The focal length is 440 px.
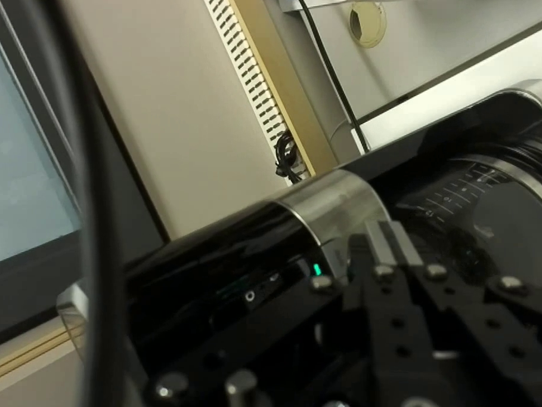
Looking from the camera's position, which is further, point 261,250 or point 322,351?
point 261,250

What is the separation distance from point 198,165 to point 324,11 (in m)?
0.32

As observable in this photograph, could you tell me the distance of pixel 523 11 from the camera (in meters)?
0.47

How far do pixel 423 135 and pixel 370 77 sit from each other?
35.2 cm

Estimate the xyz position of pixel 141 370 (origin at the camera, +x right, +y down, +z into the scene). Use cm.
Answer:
(-4.4, 5.7, 15.2)

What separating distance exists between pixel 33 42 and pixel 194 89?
0.20 meters

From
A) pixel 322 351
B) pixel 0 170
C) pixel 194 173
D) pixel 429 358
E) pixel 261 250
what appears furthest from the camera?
pixel 194 173

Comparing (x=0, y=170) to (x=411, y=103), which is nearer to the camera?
(x=411, y=103)

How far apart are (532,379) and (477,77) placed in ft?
1.25

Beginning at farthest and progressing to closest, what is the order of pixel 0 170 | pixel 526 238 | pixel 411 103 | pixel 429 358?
pixel 0 170 → pixel 411 103 → pixel 526 238 → pixel 429 358

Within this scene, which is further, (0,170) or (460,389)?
(0,170)

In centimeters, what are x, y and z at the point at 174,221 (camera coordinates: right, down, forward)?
(-12.6, 2.3, 58.7)

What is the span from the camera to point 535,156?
12.29 inches

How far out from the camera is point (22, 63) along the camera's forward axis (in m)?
0.53

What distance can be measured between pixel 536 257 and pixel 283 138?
1.426 feet

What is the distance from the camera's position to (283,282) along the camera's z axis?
18.1 cm

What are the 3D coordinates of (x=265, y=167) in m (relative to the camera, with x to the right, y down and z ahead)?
(-0.009, -0.057, 0.689)

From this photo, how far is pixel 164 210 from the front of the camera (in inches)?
22.92

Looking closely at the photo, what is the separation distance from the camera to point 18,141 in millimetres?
552

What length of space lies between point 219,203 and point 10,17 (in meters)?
0.32

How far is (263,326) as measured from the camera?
10.2 cm

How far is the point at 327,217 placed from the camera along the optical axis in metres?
0.20

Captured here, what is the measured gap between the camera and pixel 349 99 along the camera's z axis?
0.71 metres
